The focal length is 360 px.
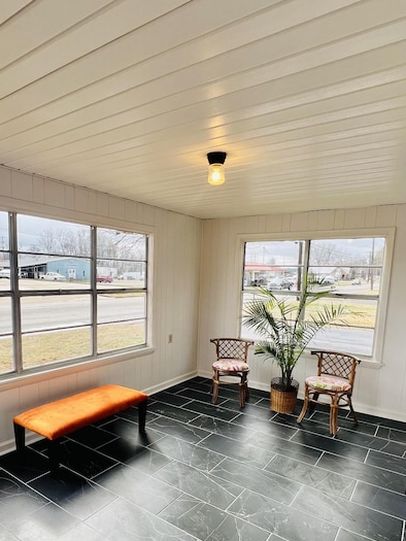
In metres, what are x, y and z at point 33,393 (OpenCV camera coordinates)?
(-1.53, 1.12, 2.95)

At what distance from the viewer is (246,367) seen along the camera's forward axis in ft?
13.8

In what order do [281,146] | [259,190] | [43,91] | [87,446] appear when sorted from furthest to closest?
[259,190] > [87,446] > [281,146] > [43,91]

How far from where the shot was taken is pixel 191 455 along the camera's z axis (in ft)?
9.30

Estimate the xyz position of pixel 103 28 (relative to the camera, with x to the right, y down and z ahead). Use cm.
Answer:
(-33, -77, 127)

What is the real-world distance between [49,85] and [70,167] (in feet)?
4.36

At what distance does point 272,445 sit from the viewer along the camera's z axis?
123 inches

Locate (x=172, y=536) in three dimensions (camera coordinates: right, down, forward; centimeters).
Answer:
(-18, 158, 188)

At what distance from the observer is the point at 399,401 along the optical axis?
3913 mm

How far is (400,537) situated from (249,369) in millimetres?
2770

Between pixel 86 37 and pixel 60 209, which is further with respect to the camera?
pixel 60 209

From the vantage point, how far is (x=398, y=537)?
2.02 meters

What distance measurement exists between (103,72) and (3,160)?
162 cm

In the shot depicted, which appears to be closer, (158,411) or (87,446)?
(87,446)

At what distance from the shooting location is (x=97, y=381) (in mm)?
3593

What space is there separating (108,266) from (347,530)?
3.11 m

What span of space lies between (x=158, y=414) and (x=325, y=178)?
9.25 feet

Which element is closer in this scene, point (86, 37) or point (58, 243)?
point (86, 37)

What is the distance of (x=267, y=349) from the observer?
4.20m

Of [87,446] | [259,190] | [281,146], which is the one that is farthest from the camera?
[259,190]

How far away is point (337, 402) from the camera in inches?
137

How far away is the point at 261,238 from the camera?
4863 millimetres

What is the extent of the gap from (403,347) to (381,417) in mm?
822
